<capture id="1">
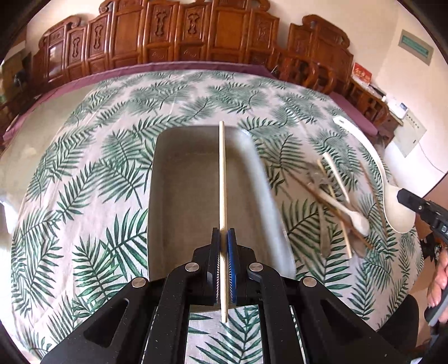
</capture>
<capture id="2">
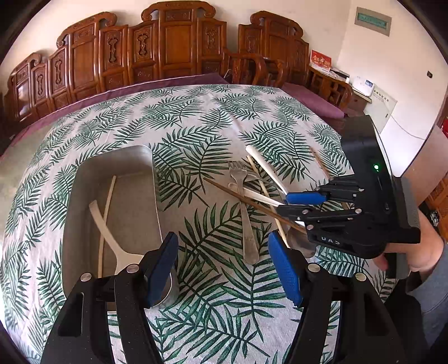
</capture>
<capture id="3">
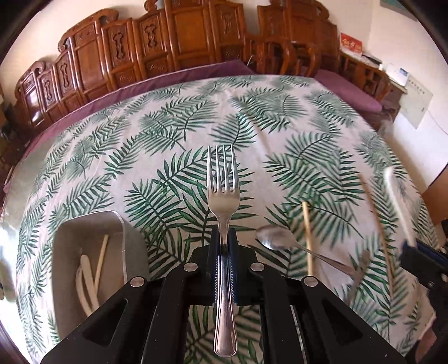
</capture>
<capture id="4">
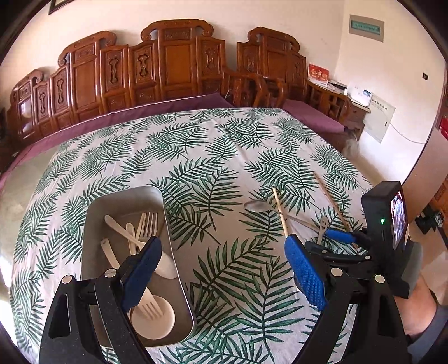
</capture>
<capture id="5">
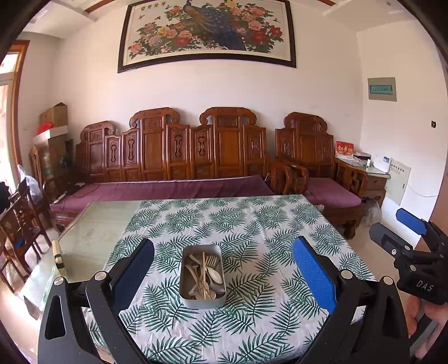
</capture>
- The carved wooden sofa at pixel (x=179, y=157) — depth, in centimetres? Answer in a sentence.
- The camera is 151 cm from the carved wooden sofa at pixel (x=179, y=157).
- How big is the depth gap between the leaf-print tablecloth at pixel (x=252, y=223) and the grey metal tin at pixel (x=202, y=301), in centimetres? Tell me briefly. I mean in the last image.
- Something like 38 cm.
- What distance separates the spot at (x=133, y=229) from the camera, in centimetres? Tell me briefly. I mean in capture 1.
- 18 cm, roughly.
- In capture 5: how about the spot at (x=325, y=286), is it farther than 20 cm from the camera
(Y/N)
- N.
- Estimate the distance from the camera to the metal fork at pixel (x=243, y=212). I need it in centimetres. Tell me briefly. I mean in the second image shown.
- About 23 cm.
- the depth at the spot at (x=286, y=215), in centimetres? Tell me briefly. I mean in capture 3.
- Somewhere near 20 cm.
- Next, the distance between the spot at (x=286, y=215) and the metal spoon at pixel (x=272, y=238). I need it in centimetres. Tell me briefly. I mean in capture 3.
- Roughly 3 cm.
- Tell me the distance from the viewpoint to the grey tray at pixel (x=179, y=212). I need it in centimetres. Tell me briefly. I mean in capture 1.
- Around 20 cm.
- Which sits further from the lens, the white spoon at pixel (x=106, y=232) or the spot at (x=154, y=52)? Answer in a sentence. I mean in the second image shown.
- I'd go with the spot at (x=154, y=52).
